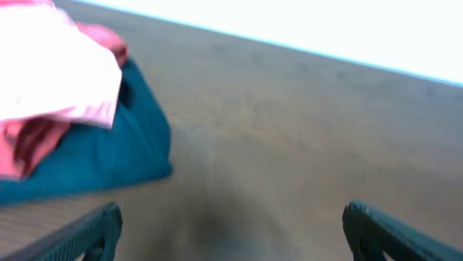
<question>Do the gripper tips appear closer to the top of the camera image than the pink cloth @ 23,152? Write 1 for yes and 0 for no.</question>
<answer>0.</answer>
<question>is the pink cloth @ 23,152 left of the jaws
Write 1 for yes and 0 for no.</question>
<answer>1</answer>
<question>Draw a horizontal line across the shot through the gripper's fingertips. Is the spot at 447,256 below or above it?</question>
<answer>Below.</answer>
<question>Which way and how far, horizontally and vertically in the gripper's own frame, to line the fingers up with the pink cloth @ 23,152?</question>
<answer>16.8 cm to the left, then 2.6 cm down.</answer>
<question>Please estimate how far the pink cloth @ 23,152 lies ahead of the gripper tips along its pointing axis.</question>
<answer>8.9 cm.</answer>
